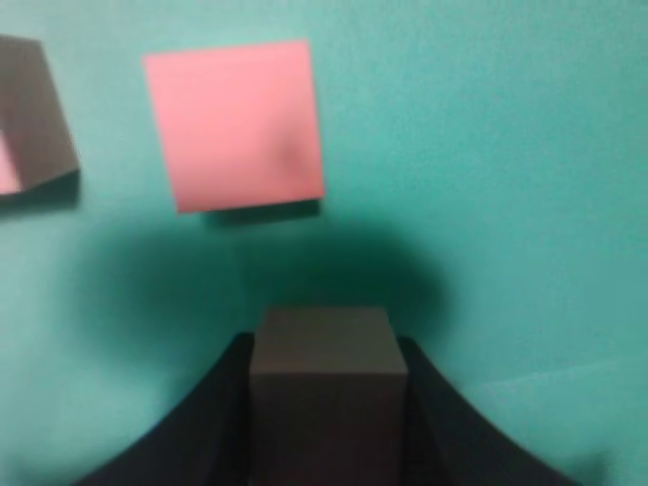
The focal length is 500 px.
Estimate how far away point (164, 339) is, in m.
0.149
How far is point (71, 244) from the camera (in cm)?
13.9
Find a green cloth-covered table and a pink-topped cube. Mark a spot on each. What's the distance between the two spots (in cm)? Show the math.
Green cloth-covered table: pixel (505, 201), depth ≈ 14.2 cm
Pink-topped cube: pixel (235, 124), depth ≈ 10.1 cm
Difference in the image plane ≈ 7.1 cm
Depth difference = 14.2 - 10.1 = 4.1 cm
Distance = √(difference in the image plane² + depth difference²) = √(7.1² + 4.1²) = 8.2 cm
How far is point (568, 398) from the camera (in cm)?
16.5
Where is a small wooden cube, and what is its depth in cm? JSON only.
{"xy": [329, 349], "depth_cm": 10.5}
